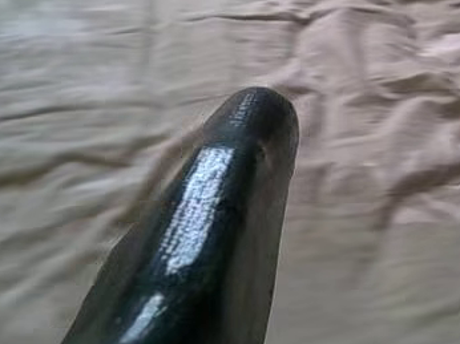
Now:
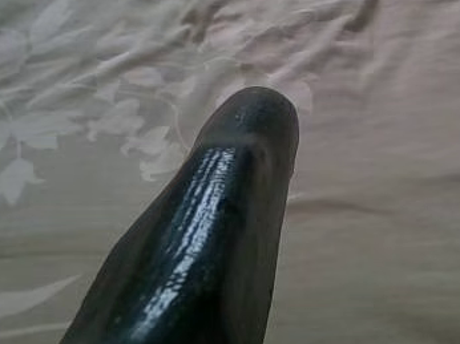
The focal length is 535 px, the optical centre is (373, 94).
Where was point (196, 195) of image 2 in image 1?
on the gripper
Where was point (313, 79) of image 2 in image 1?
[64, 291]
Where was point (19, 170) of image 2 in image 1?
out of view
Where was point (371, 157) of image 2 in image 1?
out of view
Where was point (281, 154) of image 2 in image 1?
on the gripper
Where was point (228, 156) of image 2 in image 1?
on the gripper
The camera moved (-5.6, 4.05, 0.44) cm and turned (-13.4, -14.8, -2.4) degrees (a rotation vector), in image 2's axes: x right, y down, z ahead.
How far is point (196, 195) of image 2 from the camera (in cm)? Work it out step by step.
Same point in image 1: it moves with the camera, so can't triangulate
Depth: about 6.5 cm
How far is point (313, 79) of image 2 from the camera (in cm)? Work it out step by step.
Same point in image 1: (64, 291)
Lens distortion: small
With the camera's turn undone = (64, 291) rotated by (13.4, 14.8, 2.4) degrees = (234, 137)
Parallax in x = 234 - 313 = -79 px
Pixels from centre = 234 - 373 = -139 px
Depth = (focal length * move right - pixels from centre * move ahead) / parallax = (535 * (-5.6) - (-139) * 0.44) / (-79) = (-2996 - (-61.16)) / (-79) = -2934.84 / (-79) = 37.1 cm
